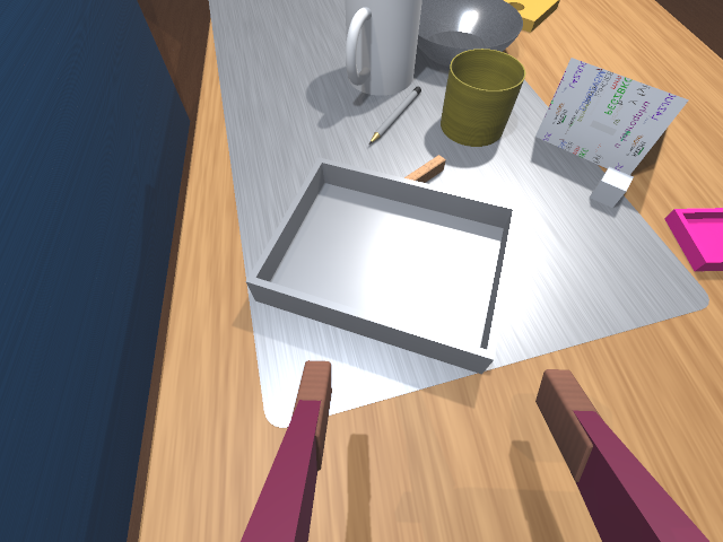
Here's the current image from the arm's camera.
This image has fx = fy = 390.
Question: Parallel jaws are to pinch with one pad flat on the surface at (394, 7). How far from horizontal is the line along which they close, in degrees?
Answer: 0

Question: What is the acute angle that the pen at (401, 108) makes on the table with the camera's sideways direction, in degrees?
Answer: 58

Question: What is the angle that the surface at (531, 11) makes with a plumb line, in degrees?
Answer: 90

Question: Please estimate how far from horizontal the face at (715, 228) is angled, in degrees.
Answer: 0

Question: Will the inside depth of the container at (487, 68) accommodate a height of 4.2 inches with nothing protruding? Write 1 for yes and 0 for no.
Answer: 0

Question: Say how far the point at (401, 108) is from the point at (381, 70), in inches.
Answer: 1.7

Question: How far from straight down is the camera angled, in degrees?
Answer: 32

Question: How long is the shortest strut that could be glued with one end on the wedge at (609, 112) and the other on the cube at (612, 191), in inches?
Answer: 0.9

